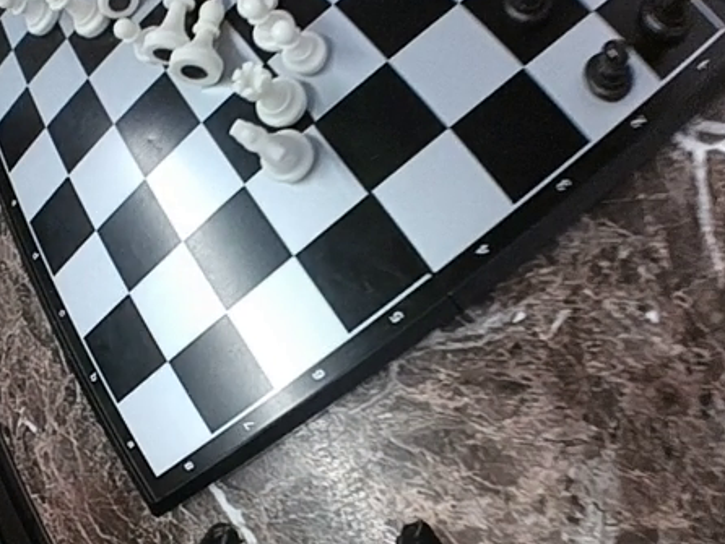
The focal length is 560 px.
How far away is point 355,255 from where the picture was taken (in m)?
0.176

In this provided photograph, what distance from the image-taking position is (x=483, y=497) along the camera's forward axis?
0.577 feet

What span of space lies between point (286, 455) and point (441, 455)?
5.7 cm

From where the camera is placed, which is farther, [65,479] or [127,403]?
[65,479]

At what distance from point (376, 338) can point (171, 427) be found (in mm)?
85

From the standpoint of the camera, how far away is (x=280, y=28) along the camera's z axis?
0.538 ft

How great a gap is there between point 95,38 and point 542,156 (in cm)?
19.5

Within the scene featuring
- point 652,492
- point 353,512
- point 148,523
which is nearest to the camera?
point 652,492

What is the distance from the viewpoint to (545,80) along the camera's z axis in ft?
0.529

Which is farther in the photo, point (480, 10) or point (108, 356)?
point (108, 356)

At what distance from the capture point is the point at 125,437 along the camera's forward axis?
19.8cm

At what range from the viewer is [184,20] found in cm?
19.6

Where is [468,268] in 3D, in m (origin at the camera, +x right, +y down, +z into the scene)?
(0.032, -0.001, 0.166)

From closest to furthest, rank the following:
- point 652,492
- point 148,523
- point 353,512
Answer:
point 652,492, point 353,512, point 148,523

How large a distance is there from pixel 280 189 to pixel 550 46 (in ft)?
0.331

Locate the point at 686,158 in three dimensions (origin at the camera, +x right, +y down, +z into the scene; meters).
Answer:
(0.109, -0.037, 0.162)

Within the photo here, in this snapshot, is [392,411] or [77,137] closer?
[392,411]

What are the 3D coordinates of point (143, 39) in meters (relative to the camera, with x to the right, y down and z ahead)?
(-0.081, -0.087, 0.185)

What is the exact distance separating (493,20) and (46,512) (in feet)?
0.963

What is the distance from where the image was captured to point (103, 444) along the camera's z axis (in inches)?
8.72

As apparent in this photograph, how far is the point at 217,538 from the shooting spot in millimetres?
83

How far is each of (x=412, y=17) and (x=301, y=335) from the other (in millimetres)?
113

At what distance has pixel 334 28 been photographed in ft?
0.596
